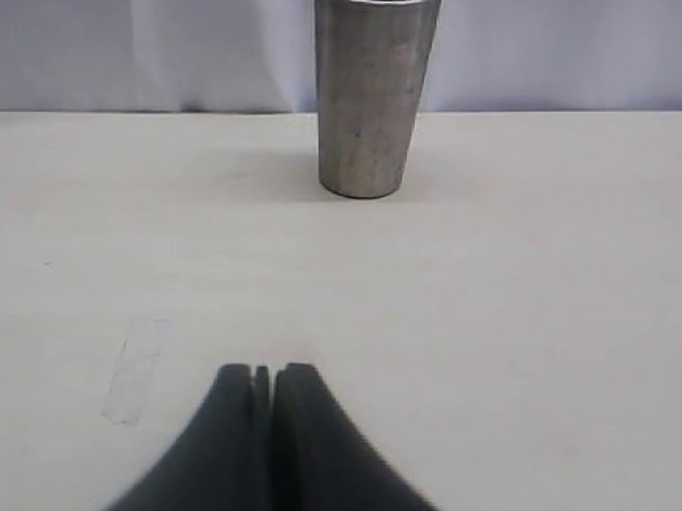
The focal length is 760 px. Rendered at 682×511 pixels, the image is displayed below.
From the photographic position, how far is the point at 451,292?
0.46 metres

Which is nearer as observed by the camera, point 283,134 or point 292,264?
point 292,264

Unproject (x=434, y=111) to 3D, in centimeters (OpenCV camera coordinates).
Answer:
(8.3, -12.9, 69.4)

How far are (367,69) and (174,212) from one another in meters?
0.16

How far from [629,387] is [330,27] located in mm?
269

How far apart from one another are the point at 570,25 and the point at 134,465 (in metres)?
0.53

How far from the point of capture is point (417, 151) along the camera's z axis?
0.62 meters

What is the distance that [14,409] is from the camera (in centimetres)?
35.9

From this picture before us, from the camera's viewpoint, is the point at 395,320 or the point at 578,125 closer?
the point at 395,320

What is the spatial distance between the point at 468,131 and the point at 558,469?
1.203 ft

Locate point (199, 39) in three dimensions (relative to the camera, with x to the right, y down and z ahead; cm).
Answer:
(-11.8, -18.0, 63.0)

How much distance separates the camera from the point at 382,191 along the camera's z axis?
1.820ft

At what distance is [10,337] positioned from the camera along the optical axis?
40.3cm

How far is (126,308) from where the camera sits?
0.43 meters

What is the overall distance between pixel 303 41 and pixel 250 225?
0.681 feet

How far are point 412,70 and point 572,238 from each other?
153 millimetres

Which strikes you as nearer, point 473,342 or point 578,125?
point 473,342

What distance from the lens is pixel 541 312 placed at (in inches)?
17.70

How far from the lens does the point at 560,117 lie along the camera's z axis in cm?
69.4

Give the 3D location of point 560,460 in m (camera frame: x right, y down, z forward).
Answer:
(0.098, 0.092, 0.356)

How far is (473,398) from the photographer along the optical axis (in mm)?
385
